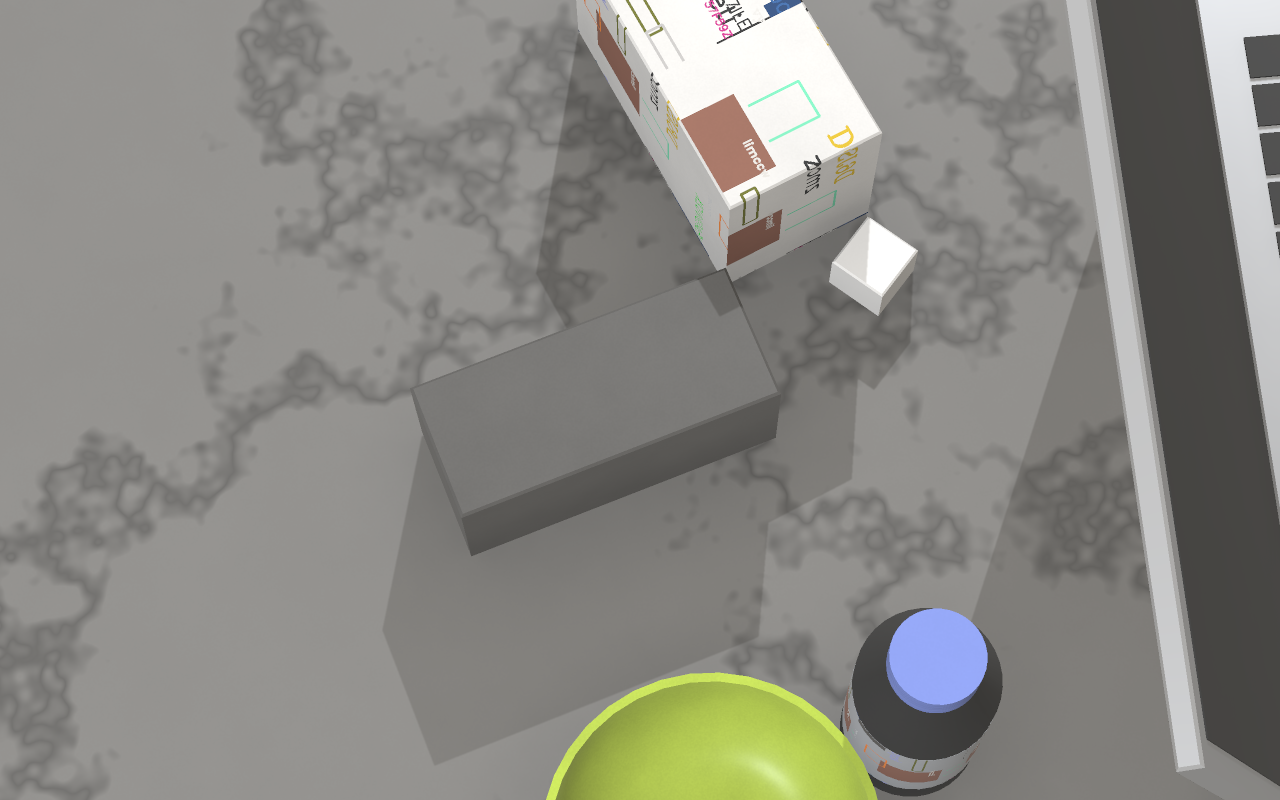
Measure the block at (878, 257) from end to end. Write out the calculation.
True size ~ 2.7 cm
Opposite edges: (851, 296), (894, 235)
Size in pixels = sqrt((894 - 851)**2 + (296 - 235)**2) = 75 px
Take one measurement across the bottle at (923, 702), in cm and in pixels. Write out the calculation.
True size ~ 4.5 cm
Opposite edges: (851, 679), (989, 724)
Size in pixels = sqrt((989 - 851)**2 + (724 - 679)**2) = 145 px
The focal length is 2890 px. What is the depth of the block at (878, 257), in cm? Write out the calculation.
Distance = focal length * true size / size in pixels = 2890 * 2.7 / 75 = 104.0 cm
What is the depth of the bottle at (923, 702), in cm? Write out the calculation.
Distance = focal length * true size / size in pixels = 2890 * 4.5 / 145 = 89.7 cm
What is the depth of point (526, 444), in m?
0.967
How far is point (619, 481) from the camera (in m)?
0.994
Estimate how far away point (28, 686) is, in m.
0.998
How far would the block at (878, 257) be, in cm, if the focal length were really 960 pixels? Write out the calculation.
Distance = focal length * true size / size in pixels = 960 * 2.7 / 75 = 34.6 cm
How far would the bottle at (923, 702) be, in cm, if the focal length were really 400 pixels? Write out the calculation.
Distance = focal length * true size / size in pixels = 400 * 4.5 / 145 = 12.4 cm
